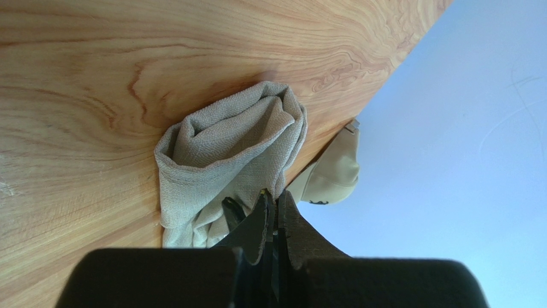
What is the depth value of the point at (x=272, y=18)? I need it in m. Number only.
0.121
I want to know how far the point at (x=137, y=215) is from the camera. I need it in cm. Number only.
15.6
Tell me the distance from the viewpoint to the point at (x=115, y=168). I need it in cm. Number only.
11.2
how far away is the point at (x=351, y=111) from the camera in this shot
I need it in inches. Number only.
20.1
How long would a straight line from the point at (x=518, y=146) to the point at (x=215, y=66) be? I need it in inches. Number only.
26.9
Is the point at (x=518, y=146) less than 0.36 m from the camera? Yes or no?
no
